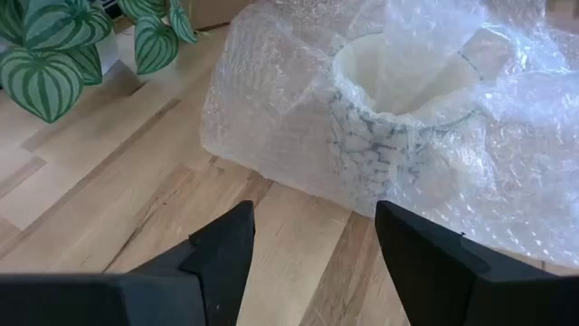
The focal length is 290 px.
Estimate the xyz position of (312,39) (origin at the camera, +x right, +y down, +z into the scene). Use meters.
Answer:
(0.013, -0.081, 0.187)

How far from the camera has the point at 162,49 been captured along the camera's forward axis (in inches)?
11.93

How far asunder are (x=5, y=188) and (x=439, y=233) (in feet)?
1.088

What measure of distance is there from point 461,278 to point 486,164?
0.116 metres

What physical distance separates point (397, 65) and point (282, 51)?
0.072 metres

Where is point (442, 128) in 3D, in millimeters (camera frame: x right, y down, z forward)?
(75, -19, 145)

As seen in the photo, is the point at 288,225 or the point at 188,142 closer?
the point at 288,225

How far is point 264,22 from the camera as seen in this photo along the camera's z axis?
193 millimetres

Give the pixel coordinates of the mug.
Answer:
(397,100)

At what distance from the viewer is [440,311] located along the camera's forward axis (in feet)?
0.227

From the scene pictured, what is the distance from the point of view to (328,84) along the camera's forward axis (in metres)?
0.164

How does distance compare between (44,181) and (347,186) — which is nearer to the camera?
(347,186)

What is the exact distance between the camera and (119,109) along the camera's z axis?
0.306m

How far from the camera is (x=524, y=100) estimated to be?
148mm

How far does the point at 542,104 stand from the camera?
0.483ft

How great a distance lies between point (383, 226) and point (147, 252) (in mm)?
184

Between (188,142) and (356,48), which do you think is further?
(188,142)

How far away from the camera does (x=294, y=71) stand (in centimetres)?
18.2
